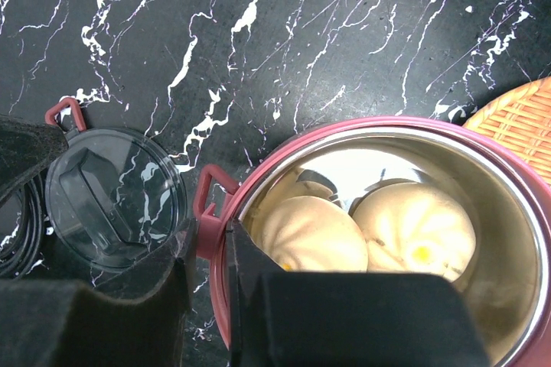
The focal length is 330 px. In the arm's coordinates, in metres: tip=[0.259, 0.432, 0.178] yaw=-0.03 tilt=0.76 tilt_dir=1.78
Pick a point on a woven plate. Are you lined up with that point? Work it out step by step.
Woven plate: at (513, 120)
Spot straight below the gripper: (211, 226)
Error right in the image ≈ 0.192 m
Error up in the image ≈ 0.052 m
Image right, in the arm's axes = (cos(yaw), sin(yaw)) = (cos(-0.03), sin(-0.03)) = (1.000, -0.030)
Image up, in the arm's axes = (-sin(yaw), cos(yaw)) = (0.030, 1.000)
Move = error right × image right + error up × image up = 0.192 × (1.000, -0.030) + 0.052 × (0.030, 1.000) = (0.194, 0.046) m
Goal = tip + move = (0.259, 0.432) + (0.194, 0.046) = (0.453, 0.478) m
Length of the move = √(0.194² + 0.046²) = 0.199 m
Lined up (within 0.02 m)? 0.199 ≥ 0.02, so no
